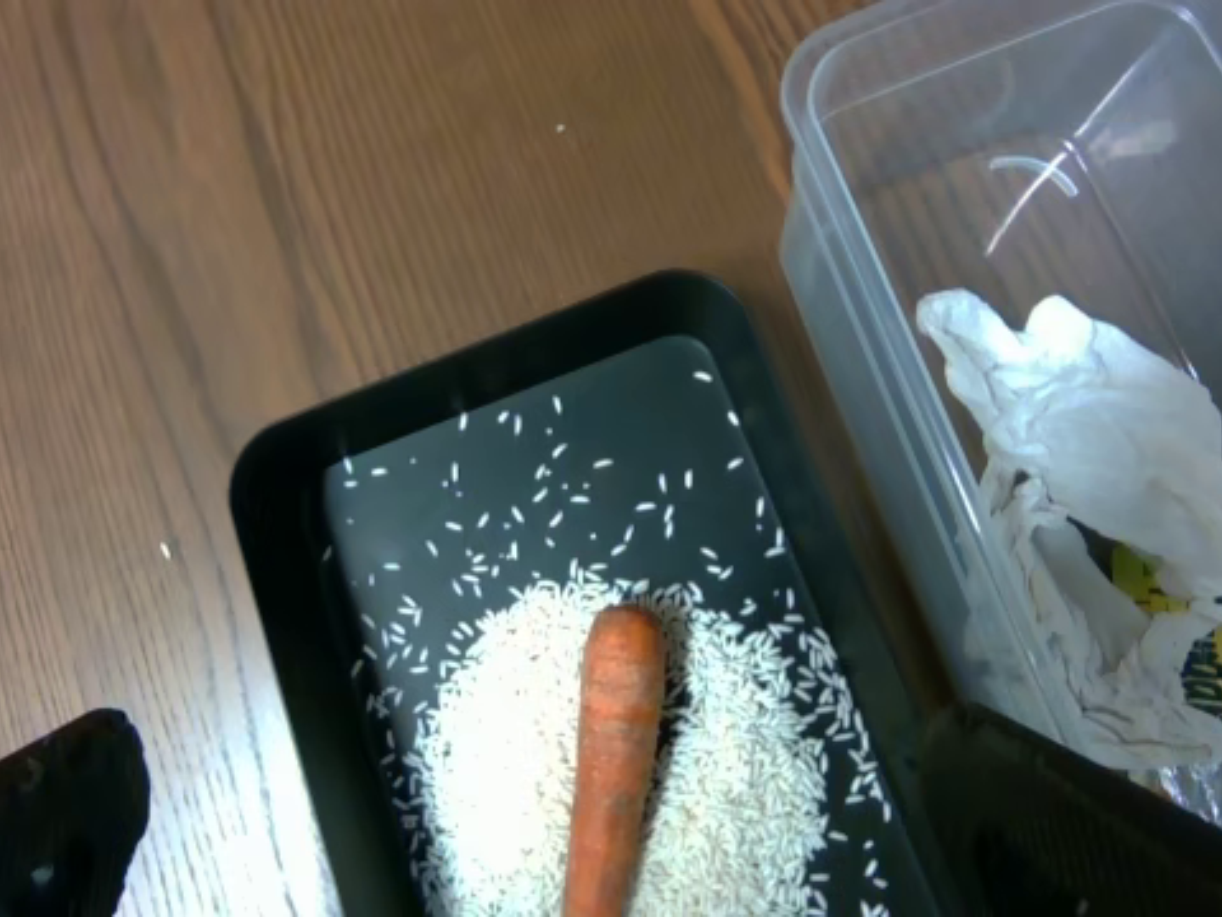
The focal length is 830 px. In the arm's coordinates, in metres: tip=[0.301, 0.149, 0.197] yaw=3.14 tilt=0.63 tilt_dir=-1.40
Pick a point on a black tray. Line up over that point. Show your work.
Black tray: pixel (612, 355)
Spot straight below the gripper: (589, 653)
Error right in the picture ≈ 0.008 m
Error up in the picture ≈ 0.108 m
Picture right, in the arm's axes = (cos(yaw), sin(yaw)) = (cos(3.14), sin(3.14)) = (-1.000, 0.002)
Picture up, in the arm's axes = (-sin(yaw), cos(yaw)) = (-0.002, -1.000)
Move = error right * picture right + error up * picture up = 0.008 * (-1.000, 0.002) + 0.108 * (-0.002, -1.000) = (-0.008, -0.108) m
New position = tip + move = (0.301, 0.149) + (-0.008, -0.108) = (0.293, 0.041) m
Length of the move = sqrt((-0.008)^2 + (-0.108)^2) = 0.108 m
Lined up before the move (within 0.02 m)? 0.108 >= 0.02, so no
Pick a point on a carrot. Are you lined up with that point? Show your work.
Carrot: pixel (625, 666)
Spot straight below the gripper: (589, 653)
Error right in the picture ≈ 0.012 m
Error up in the picture ≈ -0.003 m
Picture right, in the arm's axes = (cos(yaw), sin(yaw)) = (cos(3.14), sin(3.14)) = (-1.000, 0.002)
Picture up, in the arm's axes = (-sin(yaw), cos(yaw)) = (-0.002, -1.000)
Move = error right * picture right + error up * picture up = 0.012 * (-1.000, 0.002) + (-0.003) * (-0.002, -1.000) = (-0.012, 0.003) m
New position = tip + move = (0.301, 0.149) + (-0.012, 0.003) = (0.289, 0.152) m
Length of the move = sqrt((-0.012)^2 + 0.003^2) = 0.012 m
Lined up (within 0.02 m)? 0.012 < 0.02, so yes
